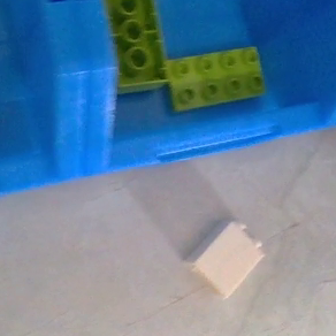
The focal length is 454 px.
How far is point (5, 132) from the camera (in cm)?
26.1
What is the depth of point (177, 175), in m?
0.29
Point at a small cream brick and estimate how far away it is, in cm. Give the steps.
Position in the image: (226, 259)
Endpoints: (204, 278), (246, 231)
Apparent size = √((246 - 204)² + (278 - 231)²) = 63 px
Actual size ≈ 4.1 cm
Depth = focal length · actual size / apparent size = 454 · 4.1 / 63 = 29.5 cm
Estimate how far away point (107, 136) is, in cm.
20.0
